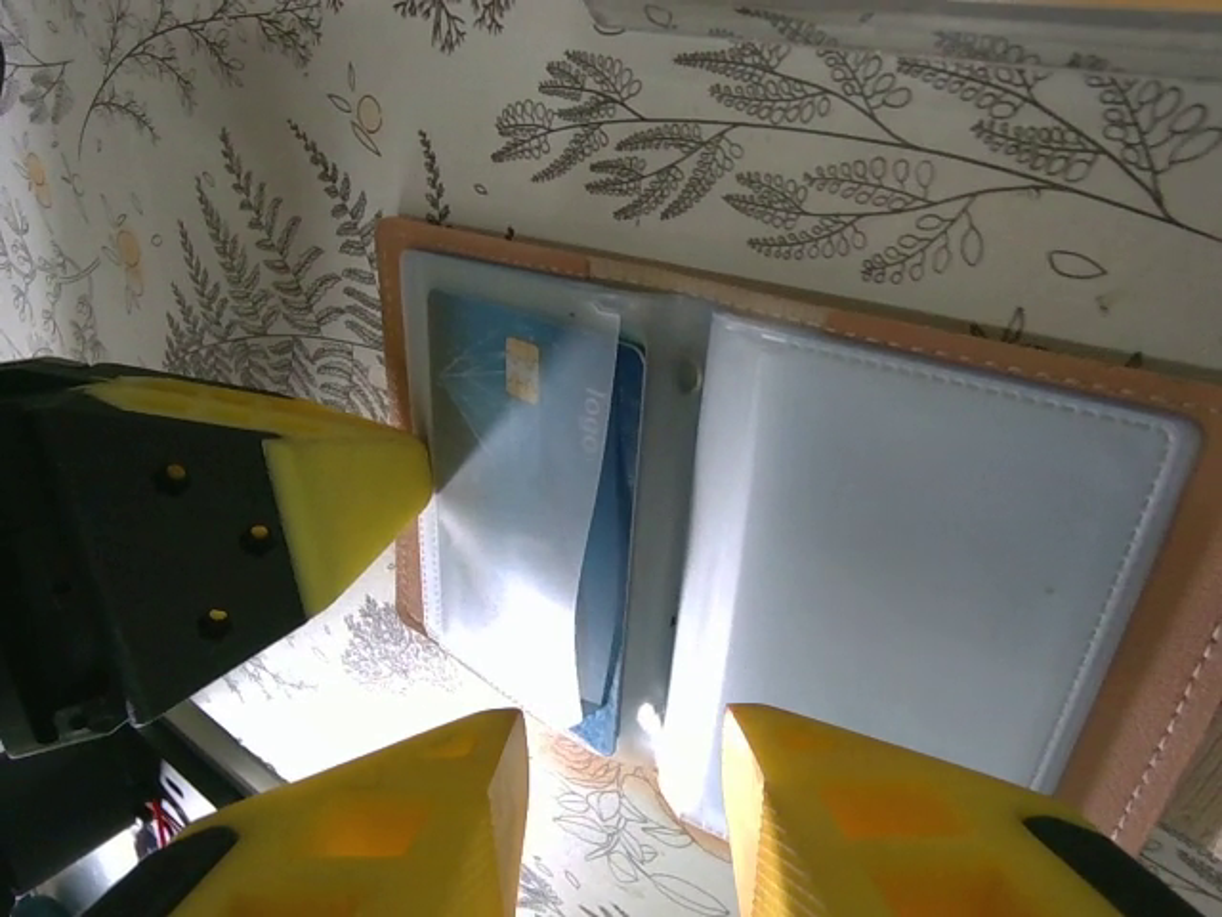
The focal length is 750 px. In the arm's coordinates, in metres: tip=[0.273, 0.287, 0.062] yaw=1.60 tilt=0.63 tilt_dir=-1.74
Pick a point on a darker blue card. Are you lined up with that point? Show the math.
Darker blue card: at (611, 501)
Going straight down, the gripper lands at: (768, 601)
Offset right in the image ≈ -0.033 m
Offset up in the image ≈ 0.011 m
Image right, in the arm's axes = (cos(yaw), sin(yaw)) = (cos(1.60), sin(1.60)) = (-0.029, 1.000)
Image up, in the arm's axes = (-sin(yaw), cos(yaw)) = (-1.000, -0.029)
Move = offset right × image right + offset up × image up = -0.033 × (-0.029, 1.000) + 0.011 × (-1.000, -0.029) = (-0.010, -0.033) m
New position = tip + move = (0.273, 0.287) + (-0.010, -0.033) = (0.263, 0.254) m
Distance to move = √((-0.010)² + (-0.033)²) = 0.034 m
Lined up (within 0.02 m)? 0.034 ≥ 0.02, so no
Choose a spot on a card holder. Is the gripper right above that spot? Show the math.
Card holder: at (936, 554)
Going straight down, the gripper lands at: (768, 601)
Offset right in the image ≈ 0.024 m
Offset up in the image ≈ 0.014 m
Image right, in the arm's axes = (cos(yaw), sin(yaw)) = (cos(1.60), sin(1.60)) = (-0.029, 1.000)
Image up, in the arm's axes = (-sin(yaw), cos(yaw)) = (-1.000, -0.029)
Move = offset right × image right + offset up × image up = 0.024 × (-0.029, 1.000) + 0.014 × (-1.000, -0.029) = (-0.015, 0.024) m
New position = tip + move = (0.273, 0.287) + (-0.015, 0.024) = (0.258, 0.311) m
Distance to move = √((-0.015)² + 0.024²) = 0.028 m
Lined up (within 0.02 m)? 0.028 ≥ 0.02, so no
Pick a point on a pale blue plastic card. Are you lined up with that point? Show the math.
Pale blue plastic card: at (501, 411)
Going straight down, the gripper lands at: (768, 601)
Offset right in the image ≈ -0.059 m
Offset up in the image ≈ 0.025 m
Image right, in the arm's axes = (cos(yaw), sin(yaw)) = (cos(1.60), sin(1.60)) = (-0.029, 1.000)
Image up, in the arm's axes = (-sin(yaw), cos(yaw)) = (-1.000, -0.029)
Move = offset right × image right + offset up × image up = -0.059 × (-0.029, 1.000) + 0.025 × (-1.000, -0.029) = (-0.023, -0.060) m
New position = tip + move = (0.273, 0.287) + (-0.023, -0.060) = (0.250, 0.227) m
Distance to move = √((-0.023)² + (-0.060)²) = 0.064 m
Lined up (within 0.02 m)? 0.064 ≥ 0.02, so no
